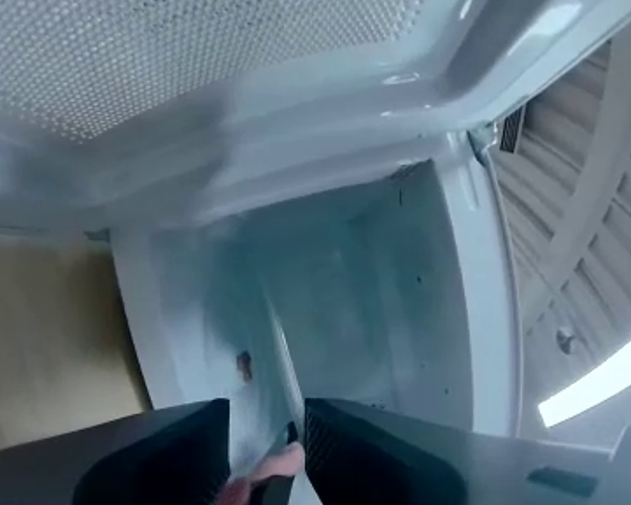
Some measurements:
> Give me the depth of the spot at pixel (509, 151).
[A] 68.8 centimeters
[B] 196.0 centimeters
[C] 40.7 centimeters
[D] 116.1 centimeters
B
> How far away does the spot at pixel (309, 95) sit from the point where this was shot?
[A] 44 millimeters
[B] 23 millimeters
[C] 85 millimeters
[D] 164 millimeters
C
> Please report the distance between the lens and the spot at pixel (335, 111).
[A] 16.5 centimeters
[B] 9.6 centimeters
B
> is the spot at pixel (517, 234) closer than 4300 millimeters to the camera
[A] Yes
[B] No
A
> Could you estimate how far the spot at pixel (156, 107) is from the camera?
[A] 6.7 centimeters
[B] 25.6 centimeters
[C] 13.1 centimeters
A
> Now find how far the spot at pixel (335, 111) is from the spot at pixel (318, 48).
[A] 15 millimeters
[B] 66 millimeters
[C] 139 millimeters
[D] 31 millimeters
D
